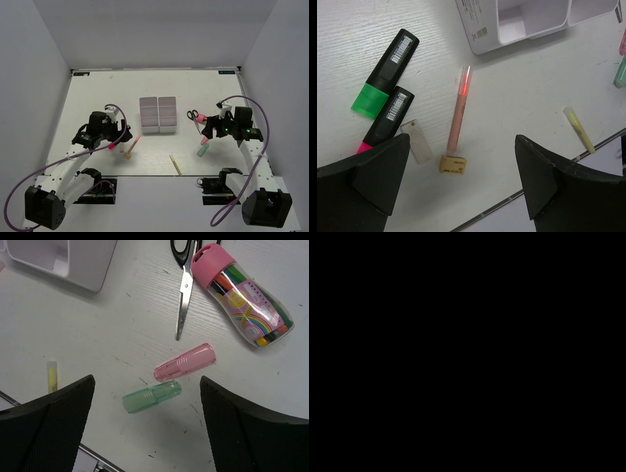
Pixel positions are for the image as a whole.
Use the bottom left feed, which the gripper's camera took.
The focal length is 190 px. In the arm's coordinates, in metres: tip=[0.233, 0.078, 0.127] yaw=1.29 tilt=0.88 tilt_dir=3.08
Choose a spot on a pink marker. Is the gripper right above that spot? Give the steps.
Pink marker: pixel (186, 363)
Where the gripper would land: (170, 368)
Offset right in the image ≈ 0.021 m
Offset up in the image ≈ 0.007 m
Image right, in the arm's axes = (cos(yaw), sin(yaw)) = (cos(1.29), sin(1.29)) = (0.277, 0.961)
Image up, in the arm's axes = (-sin(yaw), cos(yaw)) = (-0.961, 0.277)
Move = offset right * image right + offset up * image up = 0.021 * (0.277, 0.961) + 0.007 * (-0.961, 0.277) = (-0.001, 0.022) m
Goal = tip + move = (0.233, 0.078) + (-0.001, 0.022) = (0.232, 0.100) m
Distance to move = sqrt((-0.001)^2 + 0.022^2) = 0.022 m
Lined up (within 0.02 m)? 0.022 >= 0.02, so no
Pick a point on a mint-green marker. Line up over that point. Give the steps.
Mint-green marker: pixel (152, 396)
Where the gripper would land: (170, 368)
Offset right in the image ≈ -0.024 m
Offset up in the image ≈ -0.039 m
Image right, in the arm's axes = (cos(yaw), sin(yaw)) = (cos(1.29), sin(1.29)) = (0.277, 0.961)
Image up, in the arm's axes = (-sin(yaw), cos(yaw)) = (-0.961, 0.277)
Move = offset right * image right + offset up * image up = -0.024 * (0.277, 0.961) + (-0.039) * (-0.961, 0.277) = (0.031, -0.034) m
Goal = tip + move = (0.233, 0.078) + (0.031, -0.034) = (0.264, 0.044) m
Distance to move = sqrt(0.031^2 + (-0.034)^2) = 0.046 m
Lined up already (within 0.02 m)? 0.046 >= 0.02, so no
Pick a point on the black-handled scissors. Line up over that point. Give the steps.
Black-handled scissors: pixel (183, 293)
Where the gripper would land: (170, 368)
Offset right in the image ≈ 0.016 m
Offset up in the image ≈ 0.099 m
Image right, in the arm's axes = (cos(yaw), sin(yaw)) = (cos(1.29), sin(1.29)) = (0.277, 0.961)
Image up, in the arm's axes = (-sin(yaw), cos(yaw)) = (-0.961, 0.277)
Move = offset right * image right + offset up * image up = 0.016 * (0.277, 0.961) + 0.099 * (-0.961, 0.277) = (-0.091, 0.043) m
Goal = tip + move = (0.233, 0.078) + (-0.091, 0.043) = (0.142, 0.121) m
Distance to move = sqrt((-0.091)^2 + 0.043^2) = 0.101 m
Lined up already (within 0.02 m)? 0.101 >= 0.02, so no
